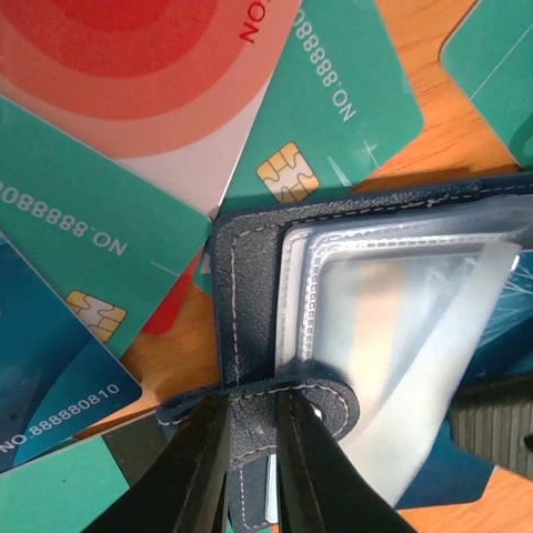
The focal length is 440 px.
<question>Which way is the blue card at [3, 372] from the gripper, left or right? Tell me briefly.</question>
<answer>My answer: left.</answer>
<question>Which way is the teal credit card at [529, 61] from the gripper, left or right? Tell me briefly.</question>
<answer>My answer: right.</answer>
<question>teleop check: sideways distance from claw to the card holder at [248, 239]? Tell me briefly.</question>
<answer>Roughly 0.1 centimetres left for the card holder at [248, 239].</answer>
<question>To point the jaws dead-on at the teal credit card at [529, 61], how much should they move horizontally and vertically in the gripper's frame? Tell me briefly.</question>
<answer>The gripper should go 5.2 centimetres right and 7.1 centimetres up.</answer>
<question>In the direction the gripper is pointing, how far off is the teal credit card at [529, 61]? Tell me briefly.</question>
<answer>Approximately 2.1 centimetres.</answer>
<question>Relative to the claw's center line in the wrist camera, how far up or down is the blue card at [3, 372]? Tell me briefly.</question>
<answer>1.9 centimetres up in the tool frame.</answer>
